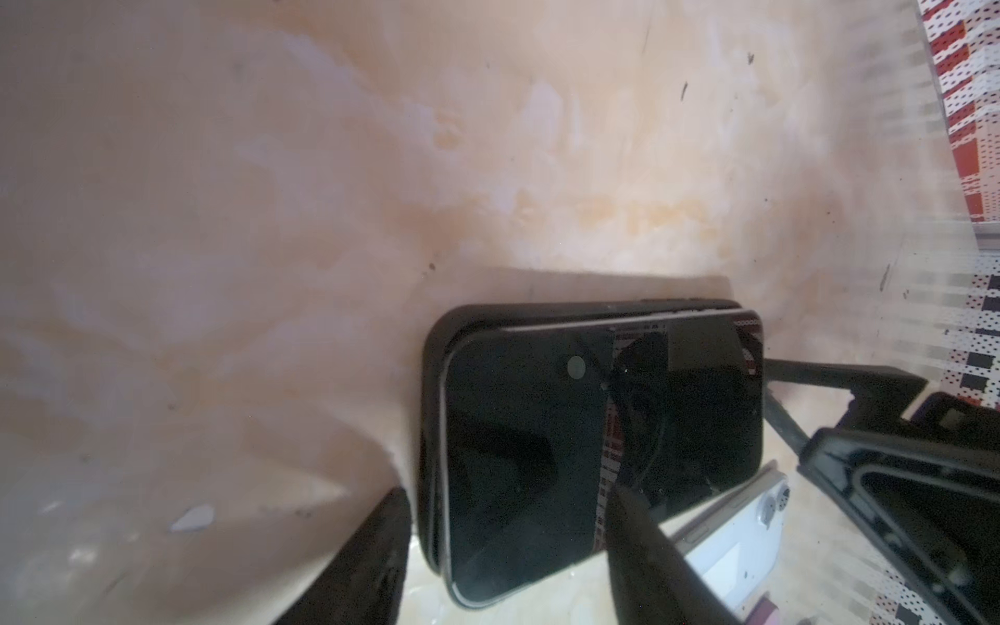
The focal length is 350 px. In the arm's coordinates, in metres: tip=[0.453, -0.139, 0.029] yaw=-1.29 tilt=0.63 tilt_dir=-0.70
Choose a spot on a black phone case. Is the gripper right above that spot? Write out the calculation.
Black phone case: pixel (463, 320)
Spot straight below the gripper: (494, 501)
Offset right in the picture ≈ -0.007 m
Offset up in the picture ≈ 0.048 m
Picture right, in the arm's axes = (cos(yaw), sin(yaw)) = (cos(-1.29), sin(-1.29)) = (0.277, -0.961)
Picture up, in the arm's axes = (-sin(yaw), cos(yaw)) = (0.961, 0.277)
Move = offset right · picture right + offset up · picture up = -0.007 · (0.277, -0.961) + 0.048 · (0.961, 0.277) = (0.044, 0.020) m
Target = tip + move = (0.453, -0.139) + (0.044, 0.020) = (0.497, -0.119) m
Length of the move = √(0.044² + 0.020²) = 0.048 m
Lined up (within 0.02 m)? 0.048 ≥ 0.02, so no
